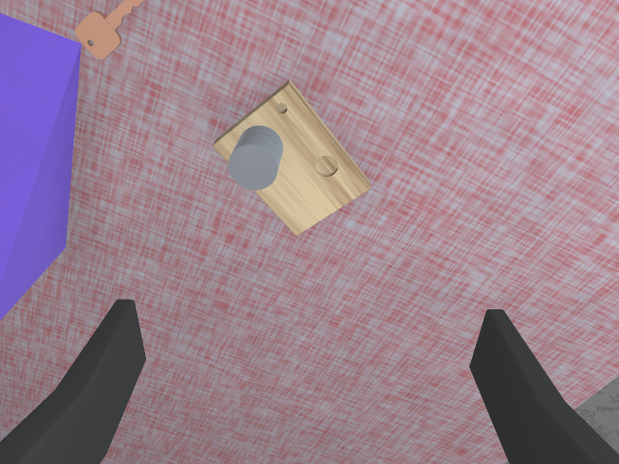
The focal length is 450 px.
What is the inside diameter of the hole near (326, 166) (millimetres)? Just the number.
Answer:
17
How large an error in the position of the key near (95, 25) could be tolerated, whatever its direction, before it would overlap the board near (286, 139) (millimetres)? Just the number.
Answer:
86
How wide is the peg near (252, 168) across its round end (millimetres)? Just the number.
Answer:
32
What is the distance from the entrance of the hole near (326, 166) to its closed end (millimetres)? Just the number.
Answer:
4
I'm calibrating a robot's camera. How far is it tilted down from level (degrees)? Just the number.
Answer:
57
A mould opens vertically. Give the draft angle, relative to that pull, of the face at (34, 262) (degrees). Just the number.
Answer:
0
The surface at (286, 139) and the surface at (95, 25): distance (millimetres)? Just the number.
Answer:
142
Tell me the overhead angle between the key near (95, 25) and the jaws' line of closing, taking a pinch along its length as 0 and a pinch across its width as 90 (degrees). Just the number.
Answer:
38
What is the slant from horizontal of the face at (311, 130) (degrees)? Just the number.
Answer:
0
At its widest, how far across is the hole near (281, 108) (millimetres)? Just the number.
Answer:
7
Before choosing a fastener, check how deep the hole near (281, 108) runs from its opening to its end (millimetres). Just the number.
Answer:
8
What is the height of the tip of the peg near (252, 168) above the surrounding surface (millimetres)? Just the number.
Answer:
35
